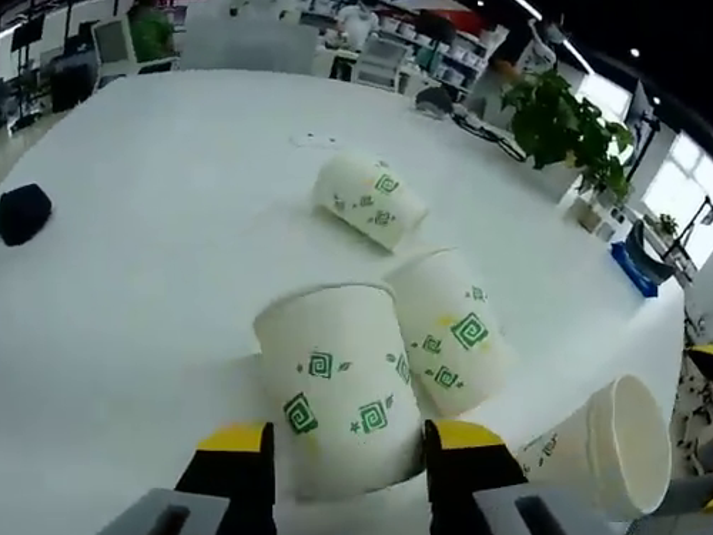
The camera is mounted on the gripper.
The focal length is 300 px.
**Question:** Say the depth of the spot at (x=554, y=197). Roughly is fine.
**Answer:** Roughly 64 cm.

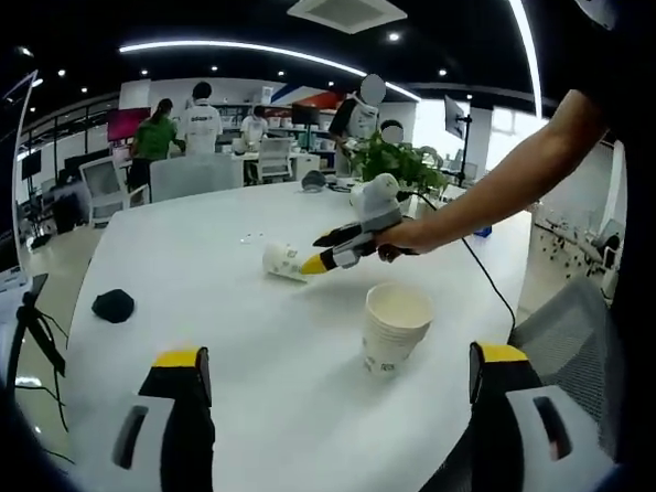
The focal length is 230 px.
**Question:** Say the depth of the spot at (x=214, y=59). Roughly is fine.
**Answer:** Roughly 303 cm.

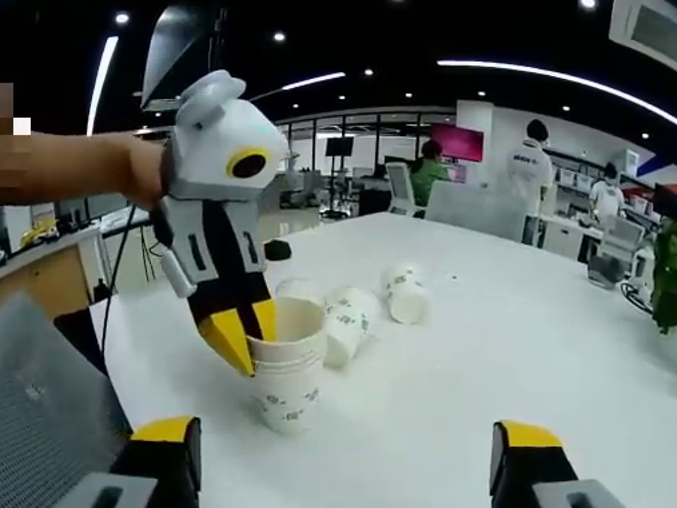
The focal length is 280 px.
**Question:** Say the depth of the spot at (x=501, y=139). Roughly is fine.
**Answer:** Roughly 404 cm.

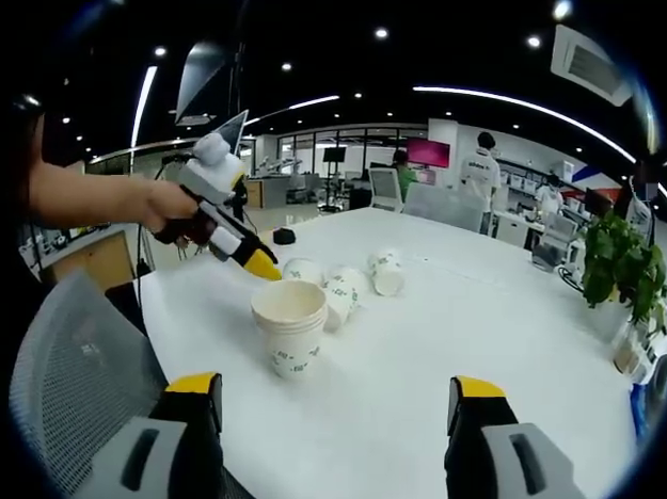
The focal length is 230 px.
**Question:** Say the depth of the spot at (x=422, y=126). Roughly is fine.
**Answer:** Roughly 460 cm.

